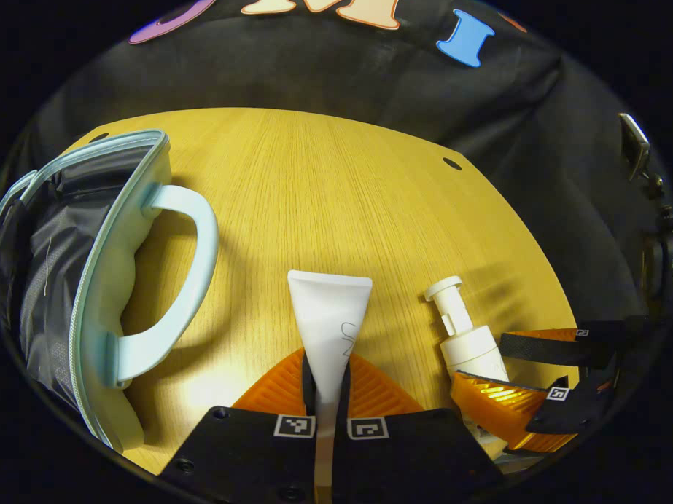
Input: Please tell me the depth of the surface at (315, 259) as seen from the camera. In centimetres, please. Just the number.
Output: 19.5
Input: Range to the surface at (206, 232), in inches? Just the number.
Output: 4.8
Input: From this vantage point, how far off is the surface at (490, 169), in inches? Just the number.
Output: 23.2
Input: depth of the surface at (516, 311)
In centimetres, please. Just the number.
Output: 22.3
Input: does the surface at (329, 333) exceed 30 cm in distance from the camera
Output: no
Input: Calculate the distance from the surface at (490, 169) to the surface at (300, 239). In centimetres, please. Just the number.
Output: 71.6
